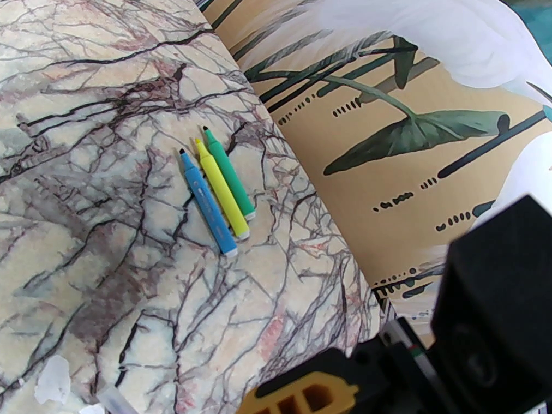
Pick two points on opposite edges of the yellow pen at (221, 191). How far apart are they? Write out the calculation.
Real span ≈ 12.3 cm
Edge pixels: (196, 139), (245, 238)
Apparent span = √((245 - 196)² + (238 - 139)²) = 110 px
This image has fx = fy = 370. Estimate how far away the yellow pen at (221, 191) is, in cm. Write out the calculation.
Distance = focal length × real span / apparent span = 370 × 12.3 / 110 = 41.4 cm
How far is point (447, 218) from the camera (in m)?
0.618
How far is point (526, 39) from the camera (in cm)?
41.1
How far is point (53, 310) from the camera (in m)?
0.207
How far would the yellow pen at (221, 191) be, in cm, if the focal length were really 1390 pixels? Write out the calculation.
Distance = focal length × real span / apparent span = 1390 × 12.3 / 110 = 155.4 cm
